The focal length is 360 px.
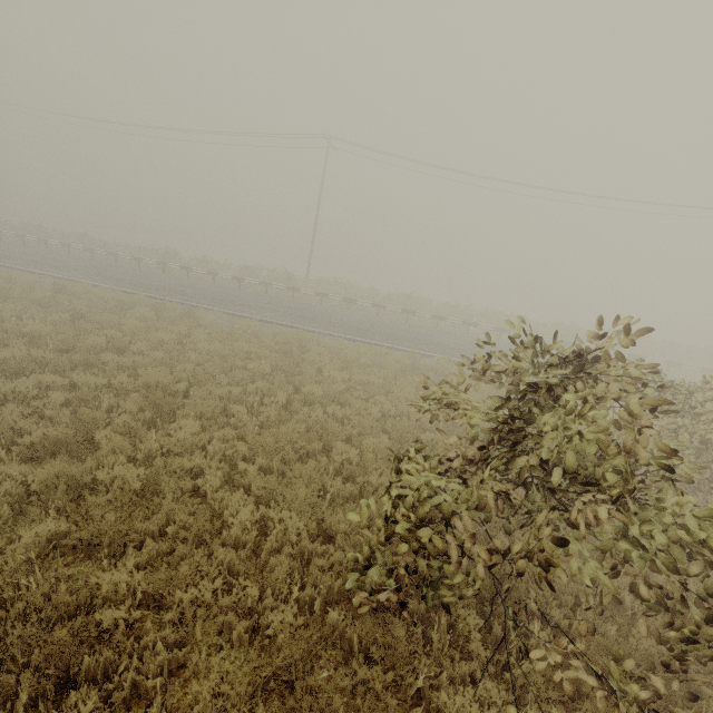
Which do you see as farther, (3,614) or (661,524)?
(3,614)

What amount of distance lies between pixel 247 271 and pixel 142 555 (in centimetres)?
2558

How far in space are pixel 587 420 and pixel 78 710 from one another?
192 inches

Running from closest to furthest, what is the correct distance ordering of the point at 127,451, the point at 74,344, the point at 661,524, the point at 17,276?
1. the point at 661,524
2. the point at 127,451
3. the point at 74,344
4. the point at 17,276

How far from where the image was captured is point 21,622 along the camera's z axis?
3389 mm

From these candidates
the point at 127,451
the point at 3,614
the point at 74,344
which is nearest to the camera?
the point at 3,614

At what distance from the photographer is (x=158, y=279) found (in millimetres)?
22484

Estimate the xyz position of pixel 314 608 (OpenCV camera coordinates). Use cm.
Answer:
(-47, 284, 401)

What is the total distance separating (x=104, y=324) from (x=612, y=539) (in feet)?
46.5

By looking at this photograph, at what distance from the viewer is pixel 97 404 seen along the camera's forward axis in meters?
7.52

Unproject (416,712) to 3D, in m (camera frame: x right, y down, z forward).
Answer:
(0.59, 3.52, 3.52)

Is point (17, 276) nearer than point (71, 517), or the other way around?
point (71, 517)

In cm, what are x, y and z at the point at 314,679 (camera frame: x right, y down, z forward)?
(-43, 330, 365)

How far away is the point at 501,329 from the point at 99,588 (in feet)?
74.4

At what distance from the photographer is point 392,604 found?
4496mm

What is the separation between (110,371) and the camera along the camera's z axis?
861 centimetres

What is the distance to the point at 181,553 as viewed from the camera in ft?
14.7

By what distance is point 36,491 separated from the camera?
5.33 meters

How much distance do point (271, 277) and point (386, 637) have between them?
26620 millimetres

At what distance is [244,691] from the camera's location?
10.1 feet

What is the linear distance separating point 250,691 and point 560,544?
3.04m

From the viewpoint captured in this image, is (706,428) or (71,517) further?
(706,428)
